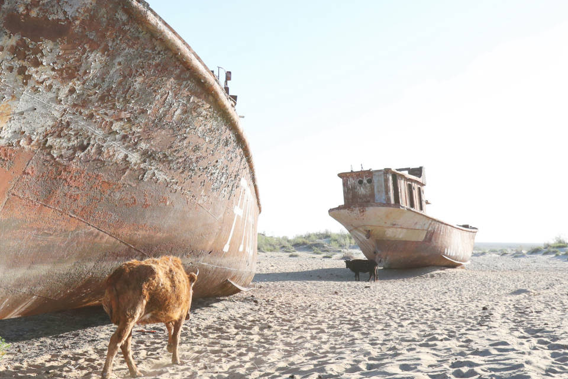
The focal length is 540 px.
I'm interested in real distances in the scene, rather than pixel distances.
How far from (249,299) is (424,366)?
524cm

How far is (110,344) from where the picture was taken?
458 cm

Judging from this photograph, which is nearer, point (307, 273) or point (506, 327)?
point (506, 327)

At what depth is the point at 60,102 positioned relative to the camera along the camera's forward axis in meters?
4.37

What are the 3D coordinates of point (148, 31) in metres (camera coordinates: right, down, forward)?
(-1.24, -1.45, 4.76)

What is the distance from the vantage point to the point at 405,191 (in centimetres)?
1686

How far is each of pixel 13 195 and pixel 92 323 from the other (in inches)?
124

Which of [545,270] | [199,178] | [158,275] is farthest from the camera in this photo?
[545,270]

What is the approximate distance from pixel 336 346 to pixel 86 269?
2730 millimetres

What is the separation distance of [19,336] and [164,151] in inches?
112

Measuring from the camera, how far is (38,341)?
19.5 feet

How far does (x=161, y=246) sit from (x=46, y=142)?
6.92 ft

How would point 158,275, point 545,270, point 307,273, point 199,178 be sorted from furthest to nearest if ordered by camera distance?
point 545,270 > point 307,273 > point 199,178 > point 158,275

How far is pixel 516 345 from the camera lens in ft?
19.8

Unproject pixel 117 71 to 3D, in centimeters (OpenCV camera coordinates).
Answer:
(-152, -107, 471)

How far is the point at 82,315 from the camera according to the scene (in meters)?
7.23

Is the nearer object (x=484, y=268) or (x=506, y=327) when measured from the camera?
(x=506, y=327)

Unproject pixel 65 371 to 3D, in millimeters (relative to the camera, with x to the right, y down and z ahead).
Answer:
(-1998, 1658, 4903)

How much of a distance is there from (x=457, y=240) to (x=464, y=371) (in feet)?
48.6

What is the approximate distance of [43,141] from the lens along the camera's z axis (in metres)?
4.35

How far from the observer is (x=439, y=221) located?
1733 cm

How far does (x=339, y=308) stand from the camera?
30.5 feet

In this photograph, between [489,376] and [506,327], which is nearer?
[489,376]
